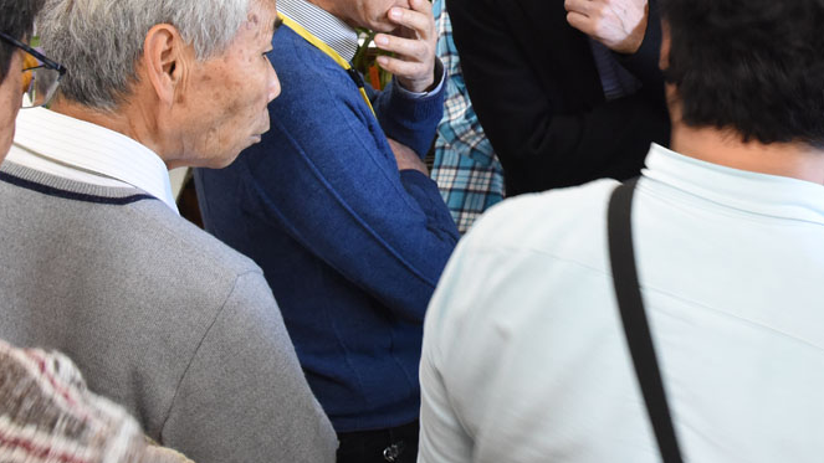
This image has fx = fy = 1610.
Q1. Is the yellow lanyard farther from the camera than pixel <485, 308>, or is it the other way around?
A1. My answer is the yellow lanyard.

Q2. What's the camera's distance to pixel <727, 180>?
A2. 108.3cm from the camera.

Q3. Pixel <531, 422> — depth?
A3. The camera is 110.2cm from pixel <531, 422>.

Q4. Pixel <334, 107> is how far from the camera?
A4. Somewhere near 148.6cm.

